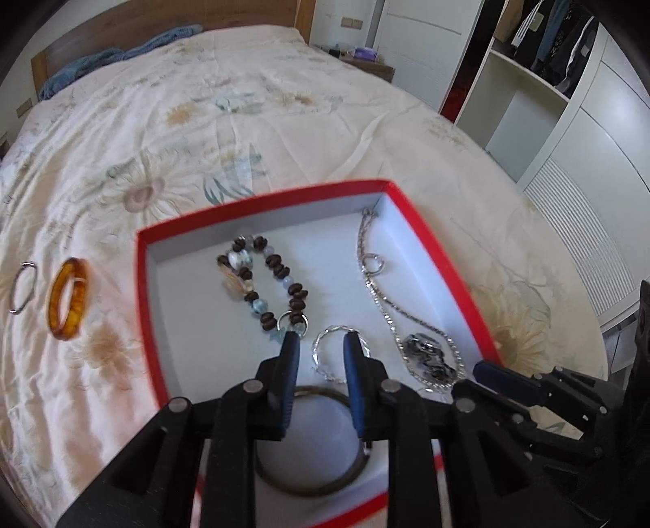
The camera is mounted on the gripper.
The 3D distance between the spot at [254, 85] and the spot at [456, 108] comes to 125 cm.
Comparing the spot at [254, 85] with the spot at [300, 234], the nearer to the camera is the spot at [300, 234].
From where the picture was taken, the spot at [456, 108] is about 104 cm away.
The spot at [359, 100] sits 38 cm from the camera.
The segment joining the spot at [394, 320] and the spot at [300, 234] has a length of 10 cm.
